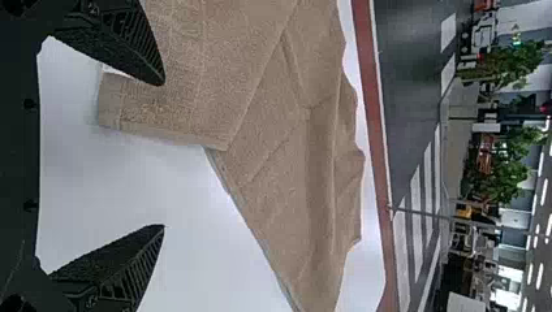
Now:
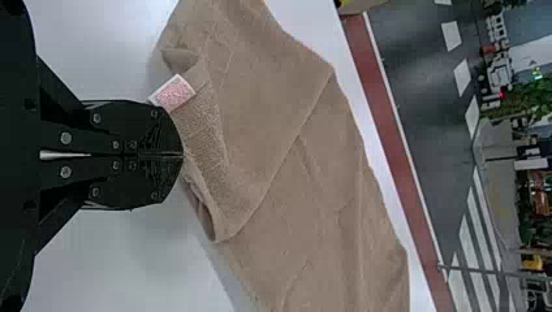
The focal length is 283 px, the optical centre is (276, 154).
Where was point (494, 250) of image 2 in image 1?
[436, 198]
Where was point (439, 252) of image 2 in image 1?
[390, 196]
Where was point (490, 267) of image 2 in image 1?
[429, 210]
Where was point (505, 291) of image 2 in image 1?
[437, 231]
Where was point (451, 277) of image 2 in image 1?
[395, 217]
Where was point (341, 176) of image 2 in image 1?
[319, 93]
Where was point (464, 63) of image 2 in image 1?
[452, 17]
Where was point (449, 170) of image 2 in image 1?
[415, 123]
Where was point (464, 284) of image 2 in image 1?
[405, 223]
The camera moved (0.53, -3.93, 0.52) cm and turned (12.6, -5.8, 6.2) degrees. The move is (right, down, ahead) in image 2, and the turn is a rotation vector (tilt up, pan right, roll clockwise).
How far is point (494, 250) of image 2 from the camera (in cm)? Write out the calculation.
In image 1: (436, 198)
Lens distortion: small
Without the rotation = (436, 198) rotated by (-12.6, 5.8, -6.2) degrees = (495, 249)
Shift in x = 495 - 494 = 1 px, too small to triangulate
Depth by eye ≈ 536.1 cm
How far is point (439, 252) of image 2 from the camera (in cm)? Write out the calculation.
In image 1: (390, 196)
Lens distortion: small
Without the rotation = (390, 196) rotated by (-12.6, 5.8, -6.2) degrees = (441, 251)
Shift in x = 441 - 439 = 2 px, too small to triangulate
Depth by eye ≈ 318.5 cm
